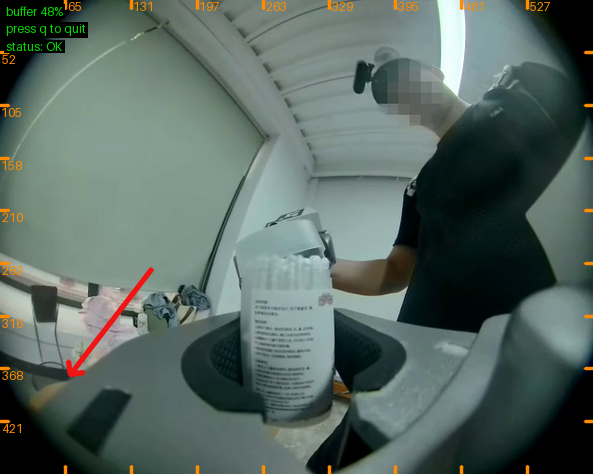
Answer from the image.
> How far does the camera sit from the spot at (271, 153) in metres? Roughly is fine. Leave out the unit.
1.5
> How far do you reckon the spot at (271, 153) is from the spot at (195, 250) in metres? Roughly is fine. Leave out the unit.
1.3
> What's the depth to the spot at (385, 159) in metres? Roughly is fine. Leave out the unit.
1.7
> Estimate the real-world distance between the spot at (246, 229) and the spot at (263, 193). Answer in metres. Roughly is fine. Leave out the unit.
0.4
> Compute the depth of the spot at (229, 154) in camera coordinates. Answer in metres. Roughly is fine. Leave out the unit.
1.3
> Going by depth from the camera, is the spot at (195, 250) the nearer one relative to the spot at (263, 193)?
Yes.
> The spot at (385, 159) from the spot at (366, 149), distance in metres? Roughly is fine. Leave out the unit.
0.4
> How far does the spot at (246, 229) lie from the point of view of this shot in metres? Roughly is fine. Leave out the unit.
1.3
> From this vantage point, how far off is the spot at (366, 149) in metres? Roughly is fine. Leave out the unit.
1.7
